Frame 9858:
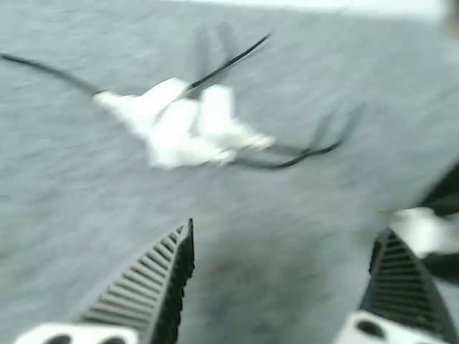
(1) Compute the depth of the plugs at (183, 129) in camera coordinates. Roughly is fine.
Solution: 209 mm
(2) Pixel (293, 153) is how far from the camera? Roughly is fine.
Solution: 215 mm
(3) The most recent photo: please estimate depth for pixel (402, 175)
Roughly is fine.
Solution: 221 mm
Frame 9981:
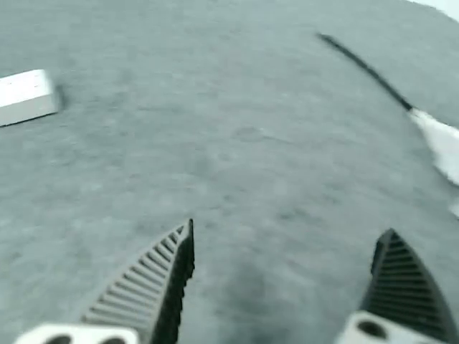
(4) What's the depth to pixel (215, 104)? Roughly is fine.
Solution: 204 mm
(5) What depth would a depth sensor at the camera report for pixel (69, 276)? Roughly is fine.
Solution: 151 mm
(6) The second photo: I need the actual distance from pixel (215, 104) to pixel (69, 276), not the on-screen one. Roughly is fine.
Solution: 125 mm
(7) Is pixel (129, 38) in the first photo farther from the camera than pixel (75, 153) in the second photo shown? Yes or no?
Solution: yes
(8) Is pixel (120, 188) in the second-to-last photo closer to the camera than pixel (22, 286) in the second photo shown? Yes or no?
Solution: no
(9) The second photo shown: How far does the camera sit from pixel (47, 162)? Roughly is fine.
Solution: 174 mm
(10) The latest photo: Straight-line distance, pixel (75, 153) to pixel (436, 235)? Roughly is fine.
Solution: 201 mm
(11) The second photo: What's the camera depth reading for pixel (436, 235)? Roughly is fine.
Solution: 177 mm
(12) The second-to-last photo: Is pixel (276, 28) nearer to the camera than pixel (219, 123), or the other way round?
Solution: pixel (219, 123)
